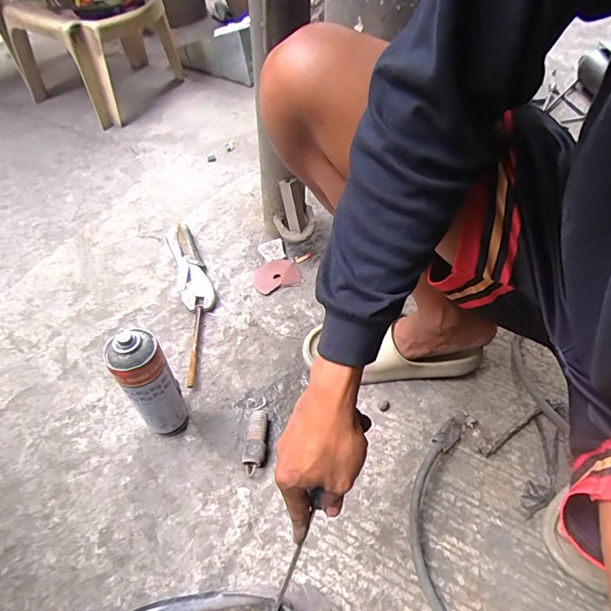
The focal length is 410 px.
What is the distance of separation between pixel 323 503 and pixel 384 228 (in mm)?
258

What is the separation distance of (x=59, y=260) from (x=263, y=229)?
446 mm

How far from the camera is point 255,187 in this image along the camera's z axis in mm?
1013

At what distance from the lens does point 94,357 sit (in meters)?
0.73

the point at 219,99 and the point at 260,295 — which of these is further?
the point at 219,99

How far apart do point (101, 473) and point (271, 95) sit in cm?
56.3

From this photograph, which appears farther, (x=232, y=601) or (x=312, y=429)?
(x=232, y=601)

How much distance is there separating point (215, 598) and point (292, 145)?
501mm

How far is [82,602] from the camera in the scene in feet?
1.67

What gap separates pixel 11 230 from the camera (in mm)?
981

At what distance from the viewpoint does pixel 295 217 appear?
0.81m

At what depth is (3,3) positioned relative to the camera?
117.5 cm

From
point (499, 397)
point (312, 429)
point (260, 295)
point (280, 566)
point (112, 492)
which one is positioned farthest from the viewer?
point (260, 295)

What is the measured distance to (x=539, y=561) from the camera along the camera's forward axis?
52.3 centimetres

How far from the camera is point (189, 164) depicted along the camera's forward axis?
3.654 feet

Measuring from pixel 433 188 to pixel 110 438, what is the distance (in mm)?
600

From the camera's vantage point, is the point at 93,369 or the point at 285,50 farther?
the point at 93,369

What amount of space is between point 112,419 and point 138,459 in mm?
88

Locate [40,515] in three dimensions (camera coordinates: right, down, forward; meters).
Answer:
(-0.369, 0.293, 0.573)

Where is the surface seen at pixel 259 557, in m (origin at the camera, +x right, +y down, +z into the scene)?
(-0.059, 0.325, 0.530)

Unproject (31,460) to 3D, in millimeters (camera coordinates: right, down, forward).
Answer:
(-413, 233, 619)

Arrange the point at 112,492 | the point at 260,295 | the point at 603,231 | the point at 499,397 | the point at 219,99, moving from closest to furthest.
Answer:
the point at 603,231 → the point at 112,492 → the point at 499,397 → the point at 260,295 → the point at 219,99

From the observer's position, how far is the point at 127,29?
1219 mm
